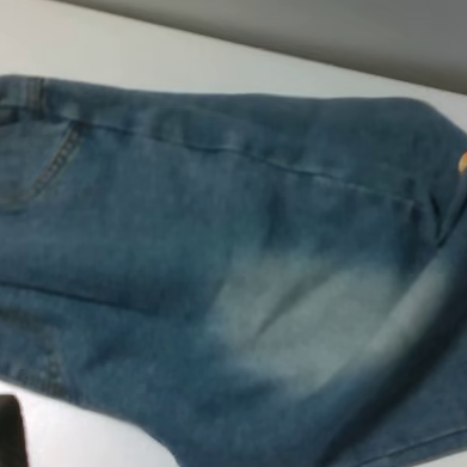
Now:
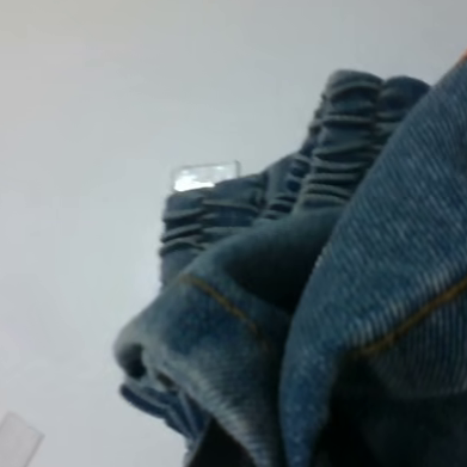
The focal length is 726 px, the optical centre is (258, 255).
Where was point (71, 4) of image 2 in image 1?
out of view
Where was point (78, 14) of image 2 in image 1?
out of view
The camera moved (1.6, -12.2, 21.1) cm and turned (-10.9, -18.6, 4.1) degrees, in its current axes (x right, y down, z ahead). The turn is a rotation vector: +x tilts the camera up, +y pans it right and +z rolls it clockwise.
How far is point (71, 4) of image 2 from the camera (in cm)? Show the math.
In image 1: out of view, so can't triangulate
Depth ≈ 33.3 cm
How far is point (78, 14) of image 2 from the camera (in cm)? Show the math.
In image 1: out of view, so can't triangulate
Depth ≈ 33.0 cm
